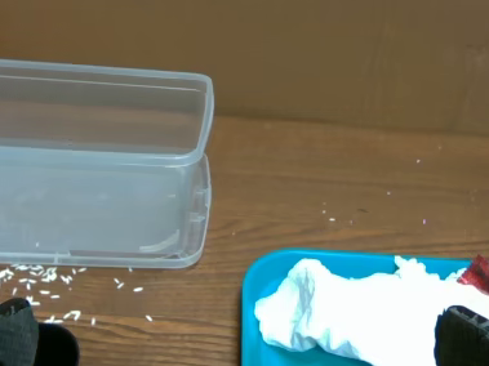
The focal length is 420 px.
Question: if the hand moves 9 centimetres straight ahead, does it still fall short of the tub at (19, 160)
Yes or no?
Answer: yes

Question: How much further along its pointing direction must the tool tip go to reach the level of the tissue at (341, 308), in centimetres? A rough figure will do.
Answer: 13 centimetres

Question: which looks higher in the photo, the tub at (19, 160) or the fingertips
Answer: the tub at (19, 160)

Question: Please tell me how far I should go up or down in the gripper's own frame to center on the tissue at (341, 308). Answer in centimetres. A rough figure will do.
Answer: down: 12 centimetres

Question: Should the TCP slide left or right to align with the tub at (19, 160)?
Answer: left

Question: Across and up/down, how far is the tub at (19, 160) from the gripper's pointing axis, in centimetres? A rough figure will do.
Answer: left: 15 centimetres, then down: 5 centimetres

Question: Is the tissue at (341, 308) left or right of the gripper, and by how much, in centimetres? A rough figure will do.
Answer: right: 7 centimetres

